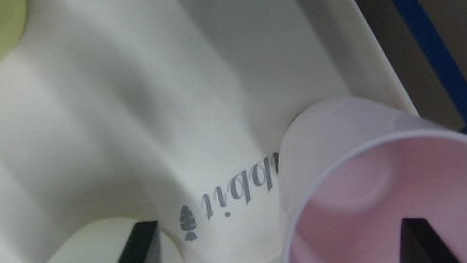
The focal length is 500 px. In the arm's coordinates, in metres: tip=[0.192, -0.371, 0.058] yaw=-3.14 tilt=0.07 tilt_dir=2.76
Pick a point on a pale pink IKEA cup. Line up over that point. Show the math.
Pale pink IKEA cup: at (363, 166)
Where the gripper would land: (278, 239)
Error right in the picture ~ 0.047 m
Error up in the picture ~ 0.000 m
Picture right, in the arm's axes = (cos(yaw), sin(yaw)) = (cos(-3.14), sin(-3.14)) = (-1.000, -0.002)
Picture up, in the arm's axes = (-sin(yaw), cos(yaw)) = (0.002, -1.000)
Move = error right * picture right + error up * picture up = 0.047 * (-1.000, -0.002) + 0.000 * (0.002, -1.000) = (-0.047, 0.000) m
New position = tip + move = (0.192, -0.371) + (-0.047, 0.000) = (0.145, -0.371) m
Distance to move = sqrt((-0.047)**2 + 0.000**2) = 0.047 m
Lined up already (within 0.02 m)? 0.047 >= 0.02, so no
